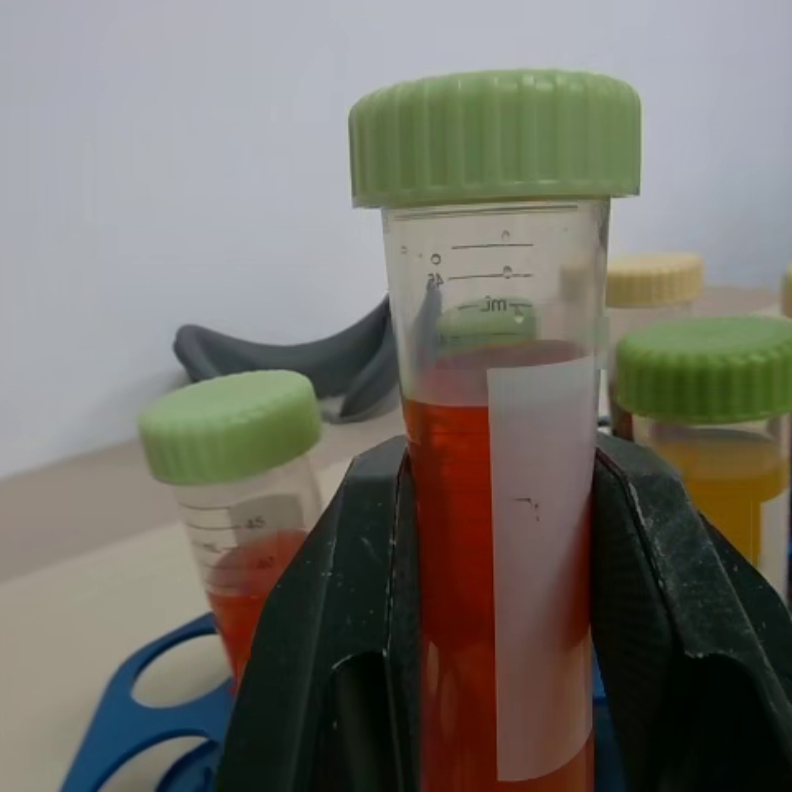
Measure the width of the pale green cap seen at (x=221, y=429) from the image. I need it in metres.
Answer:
It's about 0.04m across.
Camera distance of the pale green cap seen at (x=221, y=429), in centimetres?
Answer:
I'd say 13cm.
